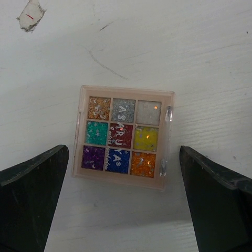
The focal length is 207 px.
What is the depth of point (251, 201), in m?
0.061
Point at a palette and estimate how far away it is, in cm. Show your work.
Position in the image: (122, 137)
Edge pixels: (117, 182), (127, 89)
Span in pixels = √((127 − 117)² + (182 − 89)²) = 94 px
Physical span ≈ 7.2 cm
Depth = focal length × physical span / span in pixels = 207 × 7.2 / 94 = 15.9 cm
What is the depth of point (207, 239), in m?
0.097
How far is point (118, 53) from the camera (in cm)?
16.3
